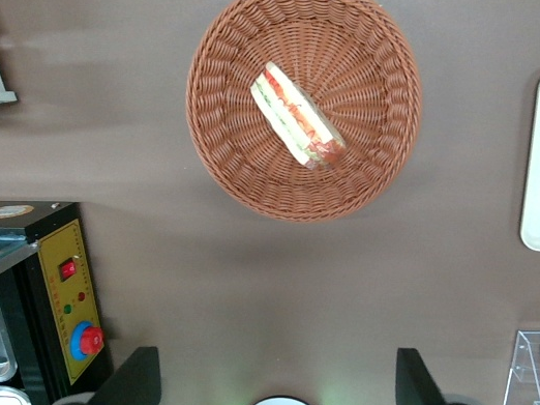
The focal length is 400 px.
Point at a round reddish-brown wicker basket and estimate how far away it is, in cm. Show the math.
Location: (226, 157)
Edge pixels: (186, 98), (421, 98)
Span in the image = 421 − 186 = 235 px
Physical span ≈ 28.9 cm
Depth = focal length × physical span ÷ span in the image = 400 × 28.9 ÷ 235 = 49.2 cm
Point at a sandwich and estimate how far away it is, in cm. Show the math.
Location: (296, 116)
Edge pixels: (276, 133), (312, 102)
Span in the image = √((312 − 276)² + (133 − 102)²) = 48 px
Physical span ≈ 5.3 cm
Depth = focal length × physical span ÷ span in the image = 400 × 5.3 ÷ 48 = 44.2 cm
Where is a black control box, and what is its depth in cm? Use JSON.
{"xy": [66, 293], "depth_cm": 57.5}
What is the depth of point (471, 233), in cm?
60.4
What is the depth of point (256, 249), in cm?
62.4
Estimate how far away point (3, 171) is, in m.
0.595
